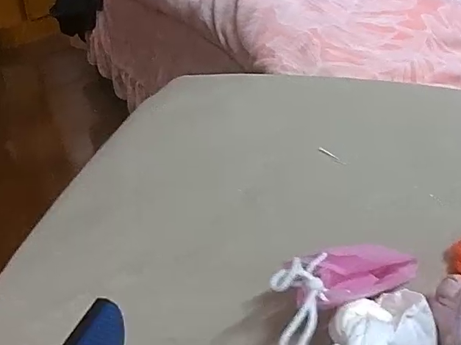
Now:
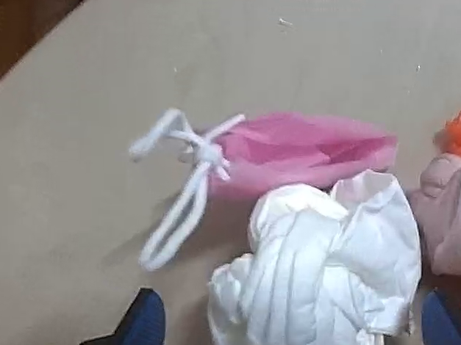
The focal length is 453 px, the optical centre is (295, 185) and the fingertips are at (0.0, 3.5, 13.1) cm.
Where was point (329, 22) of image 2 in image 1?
[361, 153]
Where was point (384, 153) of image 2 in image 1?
[408, 268]
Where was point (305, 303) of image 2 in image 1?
out of view
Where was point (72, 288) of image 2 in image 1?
out of view
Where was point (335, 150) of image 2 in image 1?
[381, 273]
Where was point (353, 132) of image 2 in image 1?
[391, 259]
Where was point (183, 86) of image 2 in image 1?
[246, 207]
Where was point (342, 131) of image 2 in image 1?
[384, 260]
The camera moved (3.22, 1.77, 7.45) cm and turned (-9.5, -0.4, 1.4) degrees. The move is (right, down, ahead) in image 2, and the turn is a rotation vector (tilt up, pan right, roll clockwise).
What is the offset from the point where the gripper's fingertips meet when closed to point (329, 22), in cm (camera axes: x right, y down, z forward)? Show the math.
Same point in image 1: (361, 153)
Lens distortion: too large to triangulate
Depth ~ 27.8 cm
Right of the camera ~ 2.2 cm
Down from the camera ~ -10.5 cm
Offset = (right, down, depth) - fingertips = (2.2, -10.5, 27.8) - (0.0, 3.5, 13.1) = (2.2, -14.0, 14.7) cm
If I closed now, would that point be between the fingertips? no
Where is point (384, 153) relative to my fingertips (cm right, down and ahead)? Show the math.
Same point in image 1: (408, 268)
Lens distortion: too large to triangulate
Depth ~ 16.4 cm
Right of the camera = (x - centre x) * depth / focal length = (384 - 295) * 16.4 / 453 = 3.2 cm
Down from the camera = (y - centre y) * depth / focal length = (153 - 185) * 16.4 / 453 = -1.2 cm
Offset = (right, down, depth) - fingertips = (3.2, -1.2, 16.4) - (0.0, 3.5, 13.1) = (3.2, -4.7, 3.3) cm
If I closed now, would that point be between the fingertips? no
